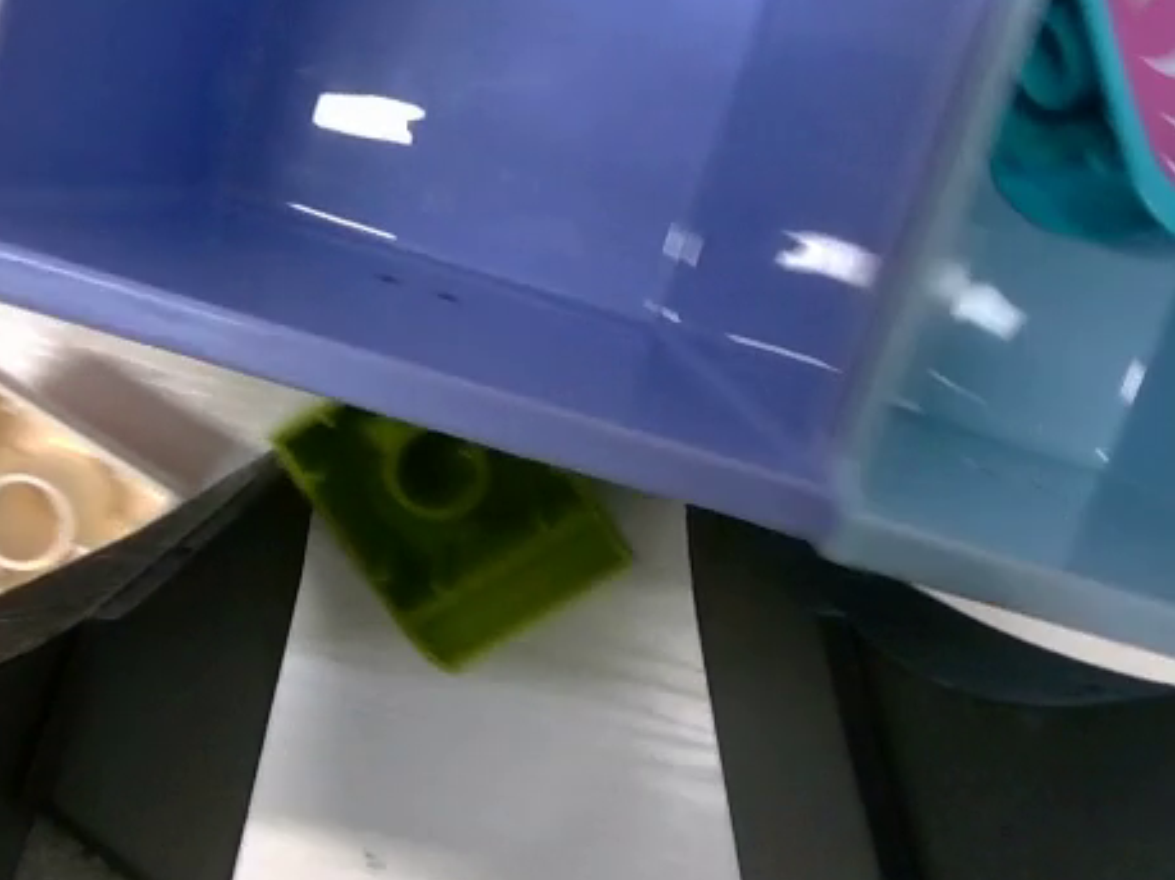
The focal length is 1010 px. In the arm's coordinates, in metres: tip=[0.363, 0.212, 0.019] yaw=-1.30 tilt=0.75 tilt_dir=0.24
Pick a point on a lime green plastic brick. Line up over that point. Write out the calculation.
Lime green plastic brick: at (472, 541)
Going straight down, the gripper lands at: (492, 477)
Gap right in the image ≈ -0.002 m
Gap up in the image ≈ -0.007 m
Image right, in the arm's axes = (cos(yaw), sin(yaw)) = (cos(-1.30), sin(-1.30)) = (0.267, -0.964)
Image up, in the arm's axes = (-sin(yaw), cos(yaw)) = (0.964, 0.267)
Move = gap right × image right + gap up × image up = -0.002 × (0.267, -0.964) + (-0.007) × (0.964, 0.267) = (-0.007, 0.000) m
Target = tip + move = (0.363, 0.212) + (-0.007, 0.000) = (0.356, 0.212) m
Length of the move = √((-0.007)² + 0.000²) = 0.007 m
Lined up before moving (within 0.02 m)? 0.007 < 0.02, so yes
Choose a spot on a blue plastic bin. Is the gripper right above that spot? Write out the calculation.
Blue plastic bin: at (500, 93)
Going straight down, the gripper lands at: (492, 477)
Gap right in the image ≈ 0.002 m
Gap up in the image ≈ 0.056 m
Image right, in the arm's axes = (cos(yaw), sin(yaw)) = (cos(-1.30), sin(-1.30)) = (0.267, -0.964)
Image up, in the arm's axes = (-sin(yaw), cos(yaw)) = (0.964, 0.267)
Move = gap right × image right + gap up × image up = 0.002 × (0.267, -0.964) + 0.056 × (0.964, 0.267) = (0.055, 0.013) m
Target = tip + move = (0.363, 0.212) + (0.055, 0.013) = (0.418, 0.225) m
Length of the move = √(0.055² + 0.013²) = 0.057 m
Lined up (within 0.02 m)? 0.057 ≥ 0.02, so no
